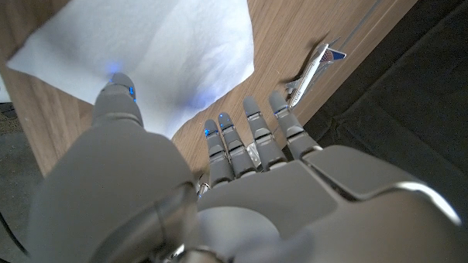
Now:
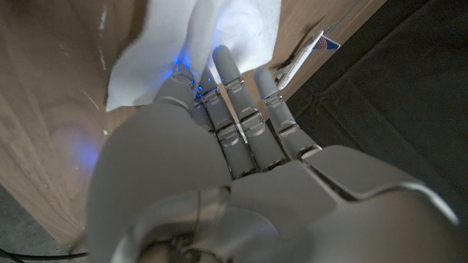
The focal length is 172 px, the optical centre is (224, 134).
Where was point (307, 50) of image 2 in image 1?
[314, 63]
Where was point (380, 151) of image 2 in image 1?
[419, 175]
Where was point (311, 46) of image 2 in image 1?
[318, 59]
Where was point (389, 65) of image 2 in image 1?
[412, 82]
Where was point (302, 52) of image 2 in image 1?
[310, 65]
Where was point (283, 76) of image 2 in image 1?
[294, 91]
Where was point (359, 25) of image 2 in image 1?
[373, 46]
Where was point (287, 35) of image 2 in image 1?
[292, 48]
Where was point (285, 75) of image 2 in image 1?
[296, 90]
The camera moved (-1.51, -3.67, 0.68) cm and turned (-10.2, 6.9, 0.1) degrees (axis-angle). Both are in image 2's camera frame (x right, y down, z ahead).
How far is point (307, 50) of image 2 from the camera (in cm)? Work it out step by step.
Same point in image 1: (314, 63)
Lens distortion: small, but non-square pixels can throw off triangulation
Depth ≈ 27.0 cm
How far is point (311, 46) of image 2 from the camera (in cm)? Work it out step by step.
Same point in image 1: (318, 59)
Lens distortion: small, but non-square pixels can throw off triangulation
Depth ≈ 26.4 cm
